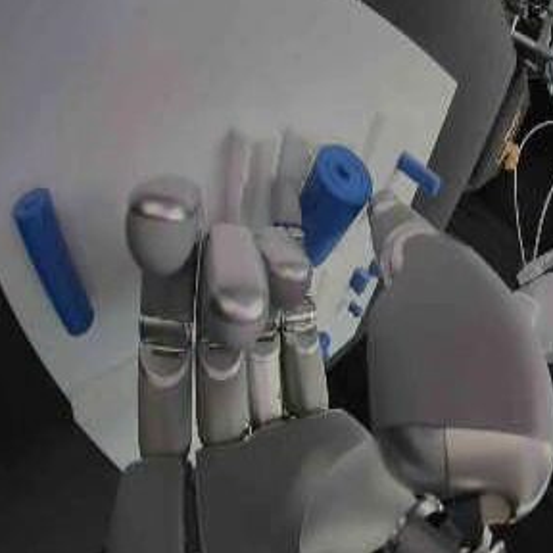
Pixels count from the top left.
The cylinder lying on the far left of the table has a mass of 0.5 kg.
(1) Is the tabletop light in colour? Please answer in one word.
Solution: Yes
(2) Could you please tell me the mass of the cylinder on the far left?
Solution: 0.5 kg
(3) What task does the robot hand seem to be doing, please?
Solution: Grasping a blue cylinder
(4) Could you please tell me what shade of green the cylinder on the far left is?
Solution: It is blue, not green.
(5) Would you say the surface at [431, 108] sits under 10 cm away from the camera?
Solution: No
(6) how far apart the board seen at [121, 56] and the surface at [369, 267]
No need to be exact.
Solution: 28 cm
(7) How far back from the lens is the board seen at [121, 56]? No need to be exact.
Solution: 7 cm
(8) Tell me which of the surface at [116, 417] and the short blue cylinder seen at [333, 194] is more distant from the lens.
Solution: The surface at [116, 417]
